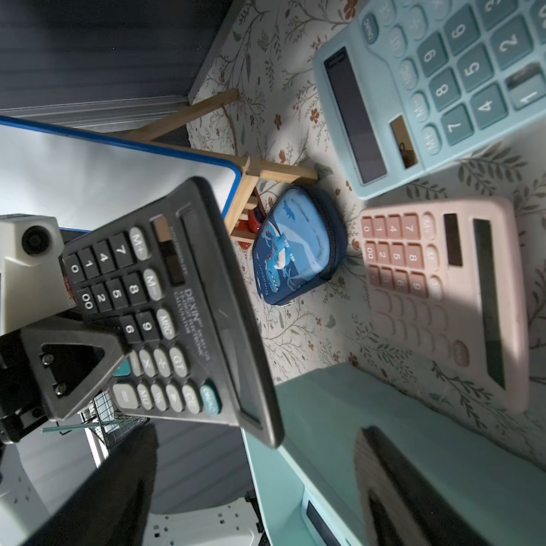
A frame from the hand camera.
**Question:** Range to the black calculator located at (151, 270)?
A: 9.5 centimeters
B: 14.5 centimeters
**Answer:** B

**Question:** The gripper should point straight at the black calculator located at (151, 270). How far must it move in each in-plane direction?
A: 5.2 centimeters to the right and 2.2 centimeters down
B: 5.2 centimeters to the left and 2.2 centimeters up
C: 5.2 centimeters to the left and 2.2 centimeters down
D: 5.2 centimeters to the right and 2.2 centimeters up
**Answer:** B

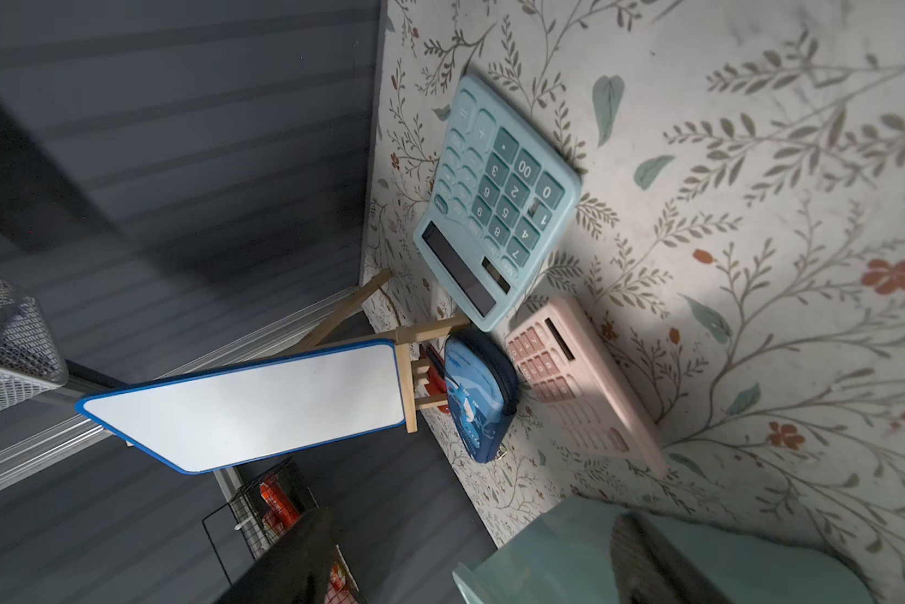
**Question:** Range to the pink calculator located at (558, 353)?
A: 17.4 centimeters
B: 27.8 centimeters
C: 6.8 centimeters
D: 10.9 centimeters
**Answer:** B

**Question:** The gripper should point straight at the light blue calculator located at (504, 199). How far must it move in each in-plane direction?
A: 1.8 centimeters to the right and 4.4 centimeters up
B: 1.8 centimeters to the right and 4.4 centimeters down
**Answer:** A

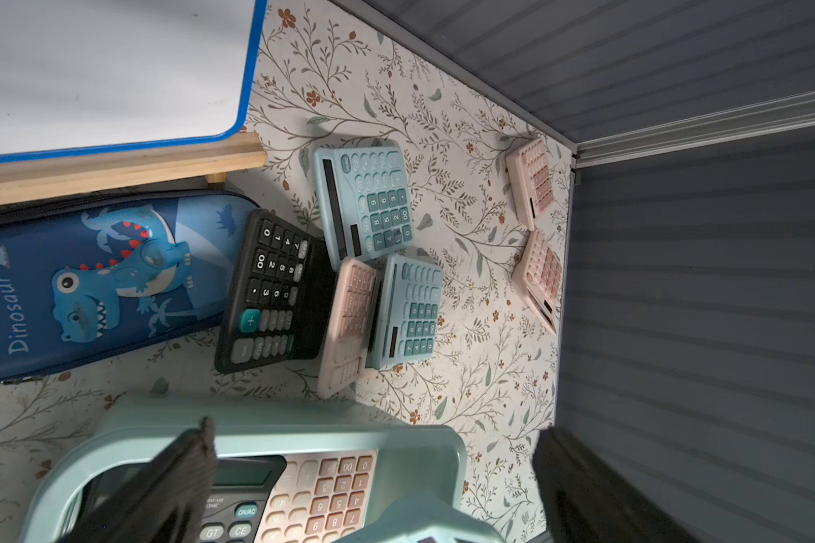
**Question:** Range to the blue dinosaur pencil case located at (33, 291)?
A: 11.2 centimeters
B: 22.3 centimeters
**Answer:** B

